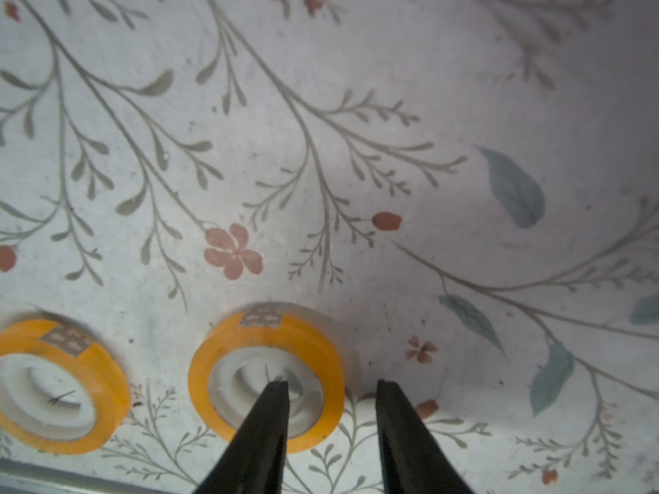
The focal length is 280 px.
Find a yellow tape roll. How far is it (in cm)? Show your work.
Position in the image: (261, 338)
Opposite edges: (191, 363), (344, 393)
Apparent size = √((344 - 191)² + (393 - 363)²) = 156 px
Actual size ≈ 5.4 cm
Distance = focal length · actual size / apparent size = 280 · 5.4 / 156 = 9.7 cm
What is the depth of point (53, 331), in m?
0.098
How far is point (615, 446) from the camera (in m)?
0.107
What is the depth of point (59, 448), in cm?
11.2
